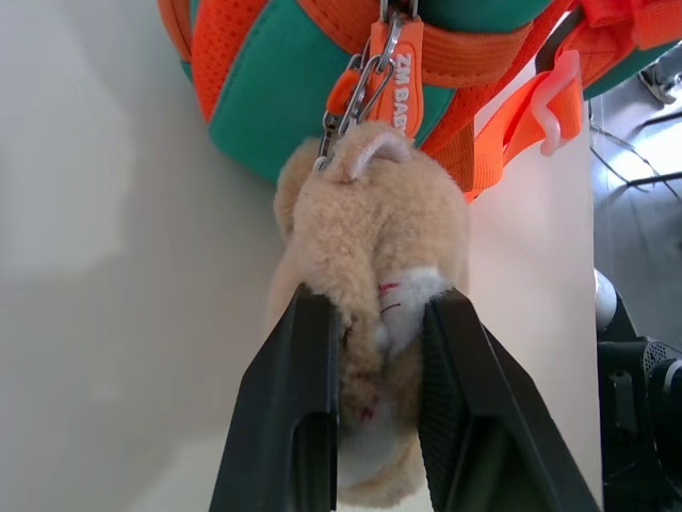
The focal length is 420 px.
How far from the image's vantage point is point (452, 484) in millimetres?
65

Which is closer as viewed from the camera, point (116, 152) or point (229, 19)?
point (229, 19)

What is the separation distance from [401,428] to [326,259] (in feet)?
0.111

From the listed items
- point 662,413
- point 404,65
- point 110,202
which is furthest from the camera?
point 662,413

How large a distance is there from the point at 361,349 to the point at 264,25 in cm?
8.4

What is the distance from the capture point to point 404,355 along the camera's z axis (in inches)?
3.01

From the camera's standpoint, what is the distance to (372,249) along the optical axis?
8.1cm

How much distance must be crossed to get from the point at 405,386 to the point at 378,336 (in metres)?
0.011

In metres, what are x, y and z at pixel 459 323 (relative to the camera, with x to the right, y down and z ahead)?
(0.020, 0.011, 0.072)

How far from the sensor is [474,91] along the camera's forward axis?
12.7 centimetres

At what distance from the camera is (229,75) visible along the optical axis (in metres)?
0.119

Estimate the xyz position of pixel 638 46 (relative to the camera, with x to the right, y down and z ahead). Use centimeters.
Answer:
(13.3, -9.5, 18.5)

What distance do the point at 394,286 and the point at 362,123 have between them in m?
0.033

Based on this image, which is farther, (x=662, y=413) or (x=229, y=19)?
(x=662, y=413)

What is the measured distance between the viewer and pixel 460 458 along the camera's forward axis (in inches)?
2.48

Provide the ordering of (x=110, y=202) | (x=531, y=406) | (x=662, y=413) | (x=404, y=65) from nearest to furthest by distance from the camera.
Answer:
(x=531, y=406)
(x=404, y=65)
(x=110, y=202)
(x=662, y=413)

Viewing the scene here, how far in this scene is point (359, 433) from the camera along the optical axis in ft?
0.246

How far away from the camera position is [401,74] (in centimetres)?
9.2

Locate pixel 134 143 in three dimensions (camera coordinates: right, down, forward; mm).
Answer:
(-82, -46, 165)

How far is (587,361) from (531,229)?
0.269 ft

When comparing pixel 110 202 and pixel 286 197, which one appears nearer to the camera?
pixel 286 197

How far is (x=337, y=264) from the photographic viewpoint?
0.253 ft
